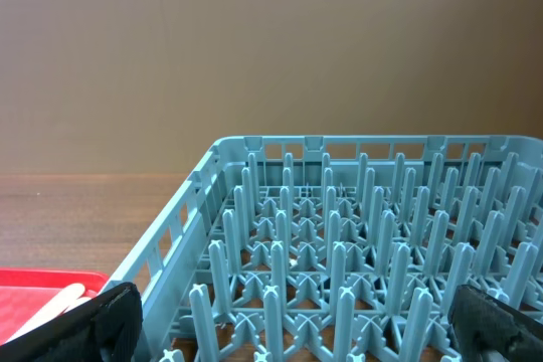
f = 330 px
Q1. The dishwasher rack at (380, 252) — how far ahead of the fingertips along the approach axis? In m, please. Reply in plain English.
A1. Looks like 0.216 m.

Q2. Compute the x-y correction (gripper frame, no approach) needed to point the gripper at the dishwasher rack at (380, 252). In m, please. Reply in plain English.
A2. The gripper should go 0.089 m right and 0.146 m down.

